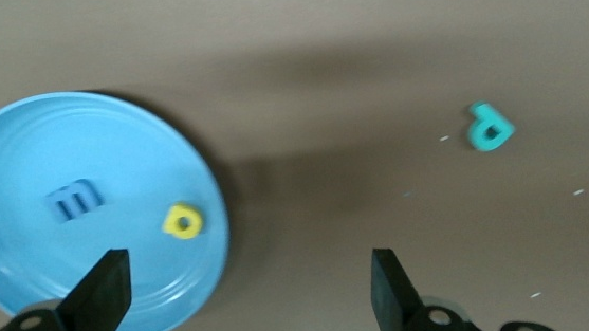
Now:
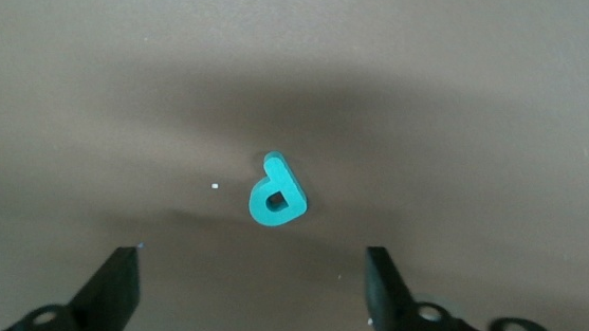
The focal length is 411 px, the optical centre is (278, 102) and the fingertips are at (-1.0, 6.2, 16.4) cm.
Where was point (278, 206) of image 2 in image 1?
[494, 135]
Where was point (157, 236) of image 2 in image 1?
[416, 183]
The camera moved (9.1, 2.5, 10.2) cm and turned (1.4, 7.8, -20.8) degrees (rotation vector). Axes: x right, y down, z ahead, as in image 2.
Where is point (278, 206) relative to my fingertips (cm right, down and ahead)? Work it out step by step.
Match in image 1: (494, 135)
Lens distortion: small
Without the rotation = (494, 135) rotated by (-1.4, -7.8, 20.8) degrees = (403, 204)
Shift in x = 403 − 278 = 125 px
Pixels from centre = 403 − 278 = 125 px
Depth = (focal length × move right − pixels from centre × move ahead) ÷ shift = (411 × 9.1 − 125 × 10.2) ÷ 125 = (3740.1 − 1275) ÷ 125 = 2465.1 ÷ 125 = 19.7 cm
Right of the camera = (x − centre x) × depth ÷ focal length = (278 − 278) × 19.7 ÷ 411 = 0.0 cm
Down from the camera = (y − centre y) × depth ÷ focal length = (206 − 102) × 19.7 ÷ 411 = 5.0 cm
From the fingertips = (right, down, depth) − fingertips = (0.0, 5.0, 19.7) − (-1.0, 6.2, 16.4) = (1.0, -1.2, 3.3) cm
Between the fingers? no
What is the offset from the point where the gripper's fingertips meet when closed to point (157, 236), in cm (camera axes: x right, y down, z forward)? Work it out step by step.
Match in image 1: (416, 183)
Lens distortion: small
Without the rotation = (416, 183) rotated by (-1.4, -7.8, 20.8) degrees = (320, 224)
Shift in x = 320 − 157 = 163 px
Pixels from centre = 320 − 278 = 42 px
Depth = (focal length × move right − pixels from centre × move ahead) ÷ shift = (411 × 9.1 − 42 × 10.2) ÷ 163 = (3740.1 − 428.4) ÷ 163 = 3311.7 ÷ 163 = 20.3 cm
Right of the camera = (x − centre x) × depth ÷ focal length = (157 − 278) × 20.3 ÷ 411 = -6.0 cm
Down from the camera = (y − centre y) × depth ÷ focal length = (236 − 102) × 20.3 ÷ 411 = 6.6 cm
From the fingertips = (right, down, depth) − fingertips = (-6.0, 6.6, 20.3) − (-1.0, 6.2, 16.4) = (-5.0, 0.4, 3.9) cm
Between the fingers? no
